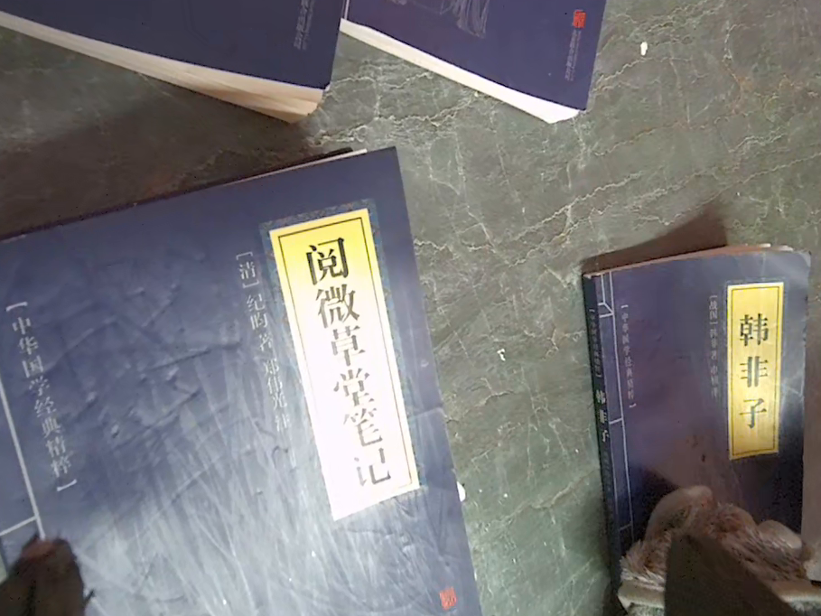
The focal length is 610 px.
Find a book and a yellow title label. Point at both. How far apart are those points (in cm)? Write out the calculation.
Book: pixel (186, 347), depth ≈ 17.1 cm
Yellow title label: pixel (324, 253), depth ≈ 18.1 cm
Difference across the image ≈ 4.5 cm
Depth difference = 18.1 − 17.1 = 1.0 cm
Total distance = √(difference across the image² + depth difference²) = √(4.5² + 1.0²) = 4.6 cm
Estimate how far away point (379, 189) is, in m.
0.181
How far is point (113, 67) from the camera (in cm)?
20.0
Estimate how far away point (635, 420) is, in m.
0.305
